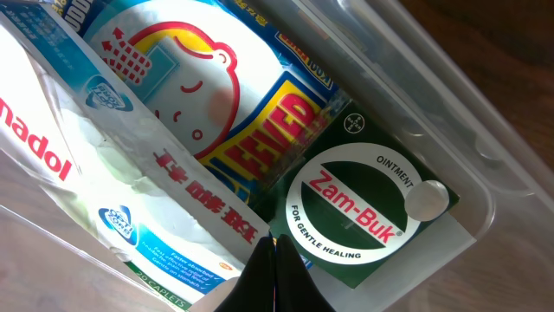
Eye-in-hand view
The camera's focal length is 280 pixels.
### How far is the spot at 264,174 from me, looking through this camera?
13.5 cm

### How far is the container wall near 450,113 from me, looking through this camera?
15.4 cm

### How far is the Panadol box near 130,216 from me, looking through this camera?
8.8 cm

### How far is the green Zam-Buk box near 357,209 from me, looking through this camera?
11.6 cm

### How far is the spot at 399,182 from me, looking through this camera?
11.2 cm

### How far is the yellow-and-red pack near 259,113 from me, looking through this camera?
12.7 cm

